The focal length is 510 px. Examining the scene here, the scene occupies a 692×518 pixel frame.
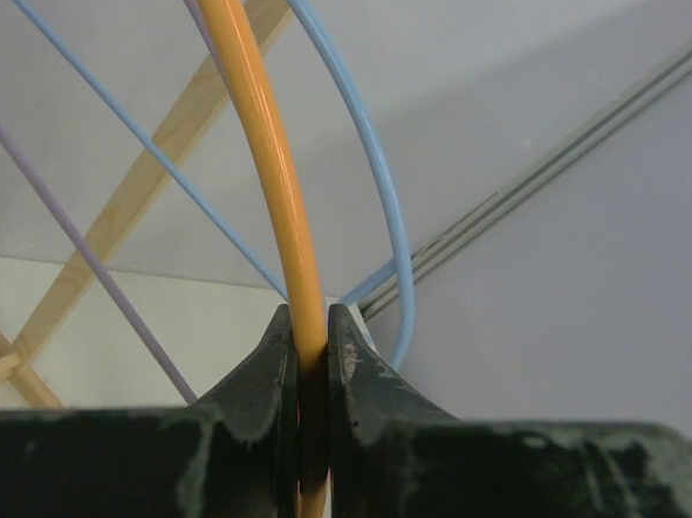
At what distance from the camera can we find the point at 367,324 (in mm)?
1024

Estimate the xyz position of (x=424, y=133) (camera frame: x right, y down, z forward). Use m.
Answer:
(0.102, -0.165, 0.669)

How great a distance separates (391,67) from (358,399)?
0.530m

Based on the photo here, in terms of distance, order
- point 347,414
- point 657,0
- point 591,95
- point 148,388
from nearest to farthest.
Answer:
point 347,414 → point 148,388 → point 657,0 → point 591,95

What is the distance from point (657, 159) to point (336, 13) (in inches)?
20.98

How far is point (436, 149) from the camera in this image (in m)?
0.708

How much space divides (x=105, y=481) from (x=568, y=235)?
0.856 metres

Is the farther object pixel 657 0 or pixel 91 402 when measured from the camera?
pixel 657 0

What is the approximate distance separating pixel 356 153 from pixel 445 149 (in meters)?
0.143

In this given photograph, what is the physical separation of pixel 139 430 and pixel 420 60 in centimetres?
58.6

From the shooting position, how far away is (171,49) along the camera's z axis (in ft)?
1.440

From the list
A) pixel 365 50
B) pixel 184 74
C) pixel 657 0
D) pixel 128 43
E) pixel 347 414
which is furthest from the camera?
pixel 657 0

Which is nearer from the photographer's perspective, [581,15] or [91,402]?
[91,402]

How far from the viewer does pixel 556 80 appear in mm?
680

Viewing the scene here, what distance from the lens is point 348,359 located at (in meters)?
0.099

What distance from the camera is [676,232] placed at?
712mm

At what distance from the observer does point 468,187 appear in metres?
0.822

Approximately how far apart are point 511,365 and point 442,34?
0.533 metres

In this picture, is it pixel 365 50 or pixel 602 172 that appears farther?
pixel 602 172

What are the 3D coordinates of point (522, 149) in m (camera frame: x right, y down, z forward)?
(0.272, -0.170, 0.789)

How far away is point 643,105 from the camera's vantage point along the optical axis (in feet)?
2.457

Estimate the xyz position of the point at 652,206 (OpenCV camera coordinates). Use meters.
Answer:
(0.435, -0.075, 0.734)

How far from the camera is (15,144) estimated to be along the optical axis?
453mm
